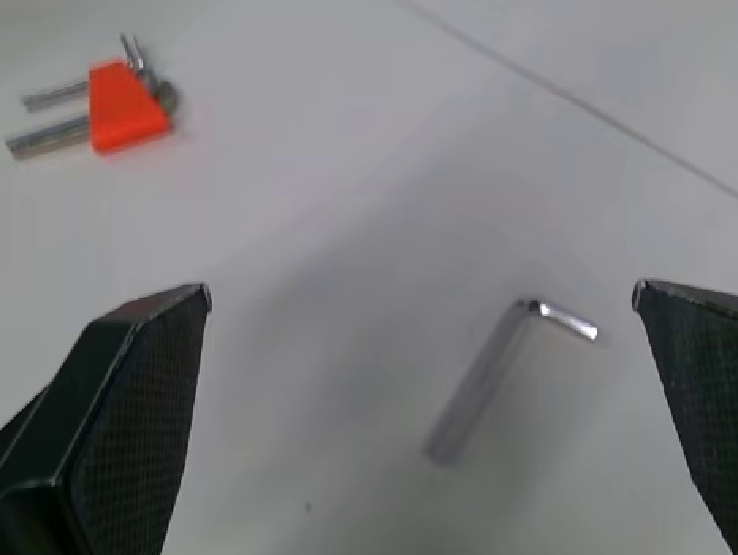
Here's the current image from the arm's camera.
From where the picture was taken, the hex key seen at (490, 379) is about nineteen centimetres away.
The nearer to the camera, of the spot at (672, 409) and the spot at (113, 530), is the spot at (113, 530).
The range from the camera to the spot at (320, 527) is fifteen centimetres.
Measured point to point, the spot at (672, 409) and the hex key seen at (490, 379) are ten centimetres apart.
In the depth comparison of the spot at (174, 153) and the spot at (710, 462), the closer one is the spot at (710, 462).
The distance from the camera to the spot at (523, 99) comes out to twenty-eight centimetres.
